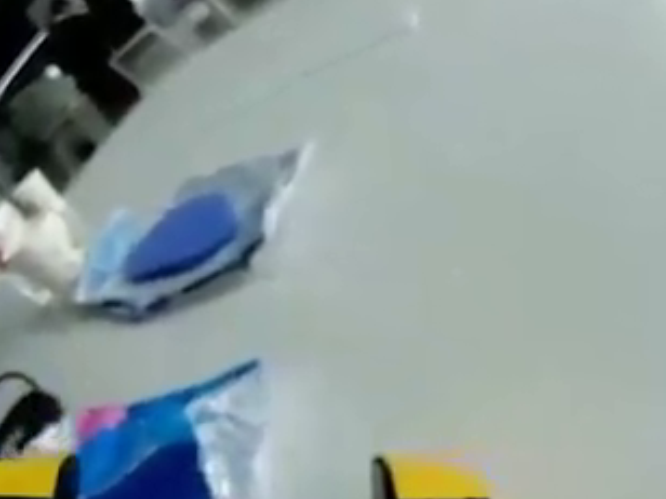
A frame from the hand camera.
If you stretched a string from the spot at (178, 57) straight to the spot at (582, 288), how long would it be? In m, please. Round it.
2.95
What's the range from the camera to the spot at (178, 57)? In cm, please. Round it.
261
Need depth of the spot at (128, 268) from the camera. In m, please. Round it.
0.33
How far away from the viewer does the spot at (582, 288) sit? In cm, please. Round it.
15
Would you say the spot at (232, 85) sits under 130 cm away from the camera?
yes
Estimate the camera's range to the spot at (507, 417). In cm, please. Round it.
13
